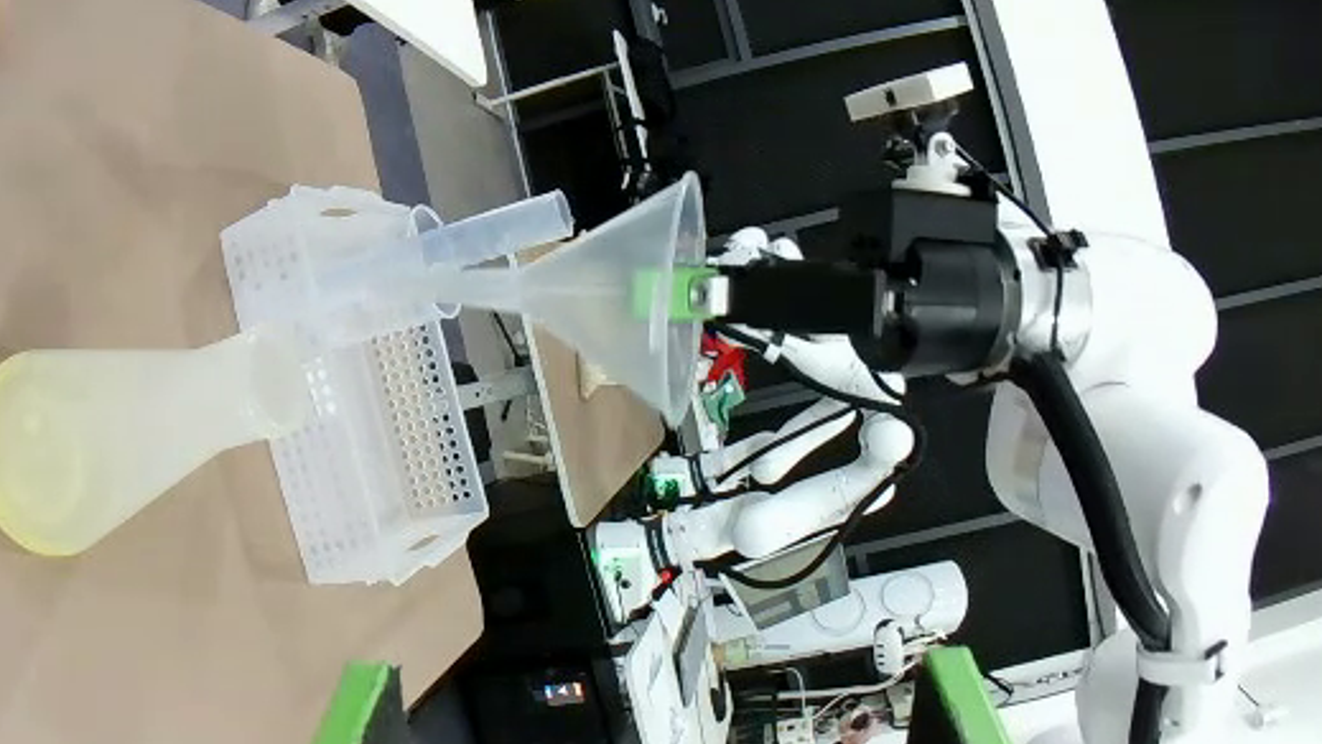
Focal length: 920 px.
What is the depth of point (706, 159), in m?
4.662
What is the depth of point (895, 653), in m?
2.792
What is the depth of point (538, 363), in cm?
178.6
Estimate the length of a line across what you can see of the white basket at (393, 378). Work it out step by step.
True span: about 28.8 cm
Edges: (305, 190), (405, 577)
Apparent span = sqrt((405 - 305)^2 + (577 - 190)^2) = 400 px
